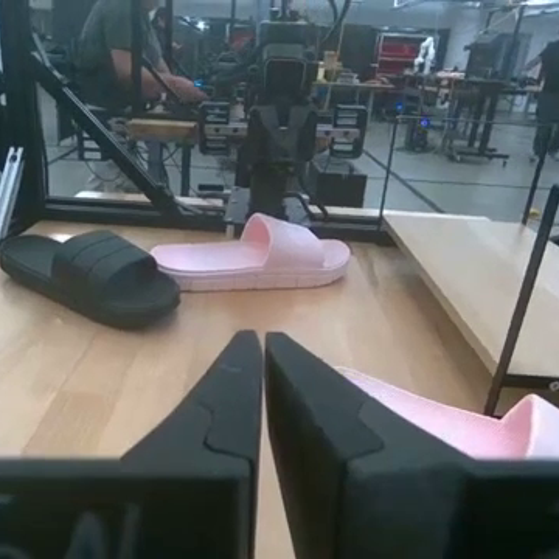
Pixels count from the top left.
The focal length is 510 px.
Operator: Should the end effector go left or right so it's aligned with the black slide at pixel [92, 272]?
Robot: Left.
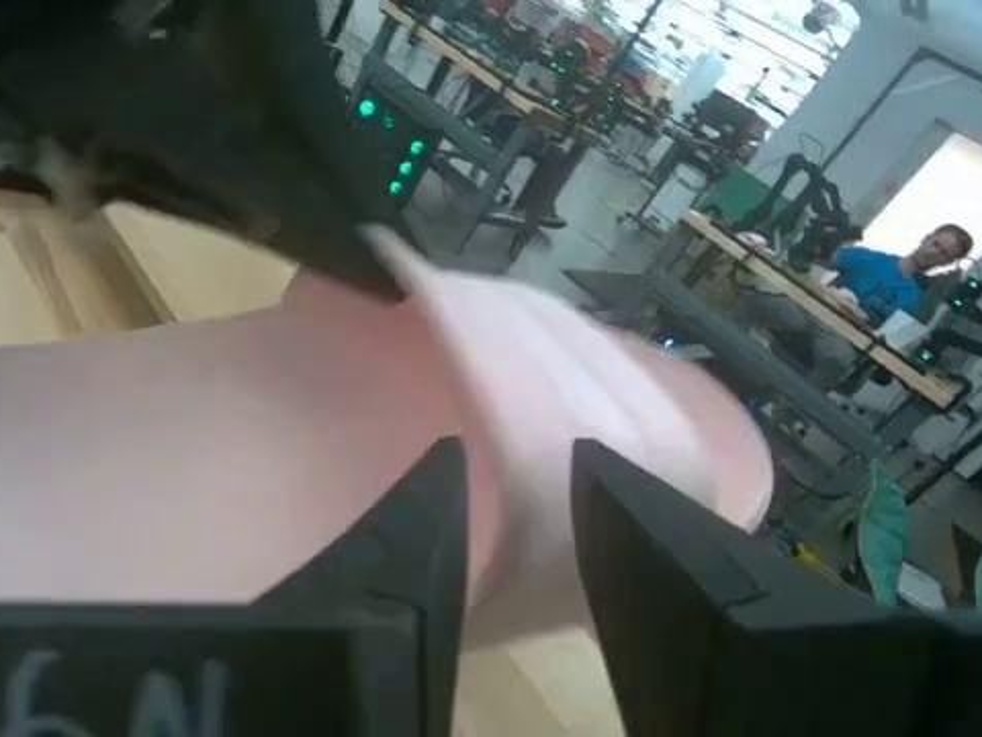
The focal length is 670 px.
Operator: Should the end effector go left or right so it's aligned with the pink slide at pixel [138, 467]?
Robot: Left.
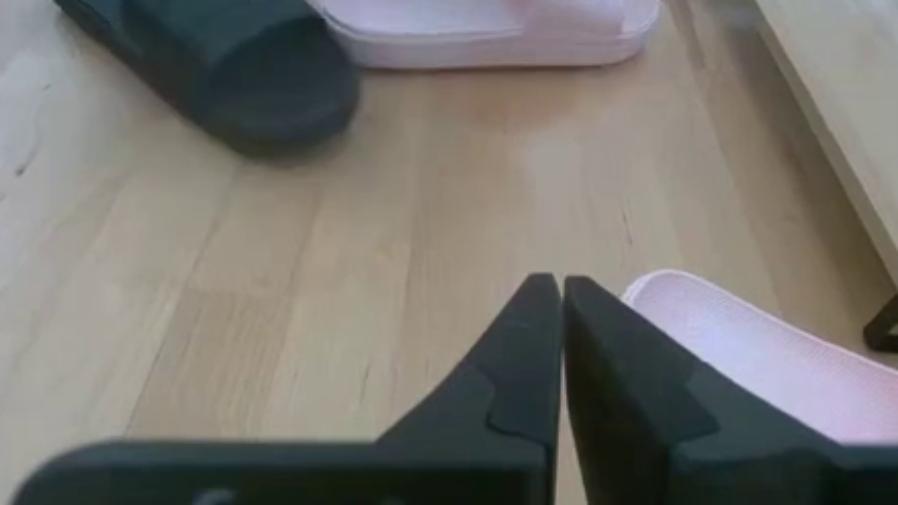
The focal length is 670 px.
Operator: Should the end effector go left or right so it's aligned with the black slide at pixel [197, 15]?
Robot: Left.
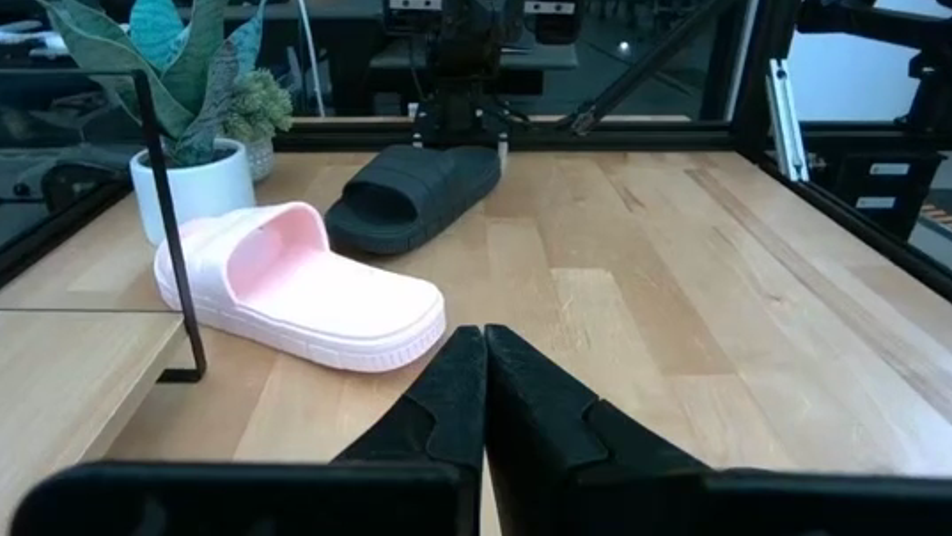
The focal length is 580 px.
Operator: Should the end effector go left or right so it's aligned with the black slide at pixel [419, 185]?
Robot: Left.
